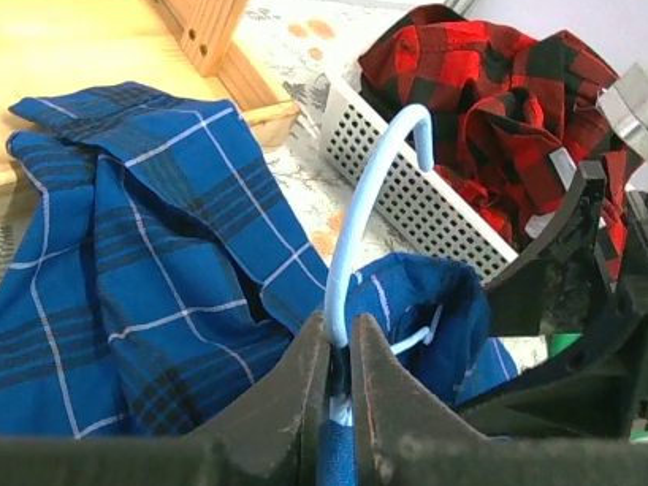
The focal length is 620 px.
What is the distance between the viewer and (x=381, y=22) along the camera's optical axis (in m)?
0.839

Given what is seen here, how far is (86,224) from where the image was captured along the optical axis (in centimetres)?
41.5

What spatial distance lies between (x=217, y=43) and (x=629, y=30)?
21.34 inches

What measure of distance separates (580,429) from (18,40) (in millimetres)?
520

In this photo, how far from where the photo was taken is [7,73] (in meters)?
0.504

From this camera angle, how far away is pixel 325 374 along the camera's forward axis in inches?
4.10

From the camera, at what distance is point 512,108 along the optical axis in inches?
20.81

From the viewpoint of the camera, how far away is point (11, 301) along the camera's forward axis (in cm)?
39.2

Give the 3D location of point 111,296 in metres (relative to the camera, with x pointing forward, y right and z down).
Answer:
(0.403, -0.137, 0.035)

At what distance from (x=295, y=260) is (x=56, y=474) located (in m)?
0.474

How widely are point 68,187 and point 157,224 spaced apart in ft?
0.193

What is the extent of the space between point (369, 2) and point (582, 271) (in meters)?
0.674

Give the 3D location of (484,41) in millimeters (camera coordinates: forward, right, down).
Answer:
(546, 144, -180)

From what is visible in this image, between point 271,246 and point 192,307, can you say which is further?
point 271,246

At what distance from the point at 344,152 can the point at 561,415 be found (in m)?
0.376

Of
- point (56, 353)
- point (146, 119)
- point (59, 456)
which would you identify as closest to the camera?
point (59, 456)

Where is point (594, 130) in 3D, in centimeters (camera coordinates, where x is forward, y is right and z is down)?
(54.5, 24.5, -10.2)

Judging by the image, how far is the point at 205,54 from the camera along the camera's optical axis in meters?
0.596

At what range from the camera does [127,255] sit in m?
0.410

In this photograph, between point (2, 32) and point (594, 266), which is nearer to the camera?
point (594, 266)

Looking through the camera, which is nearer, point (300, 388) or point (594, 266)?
point (300, 388)

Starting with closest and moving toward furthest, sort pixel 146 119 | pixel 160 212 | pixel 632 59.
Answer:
pixel 160 212, pixel 146 119, pixel 632 59

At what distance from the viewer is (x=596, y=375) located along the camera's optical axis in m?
0.247
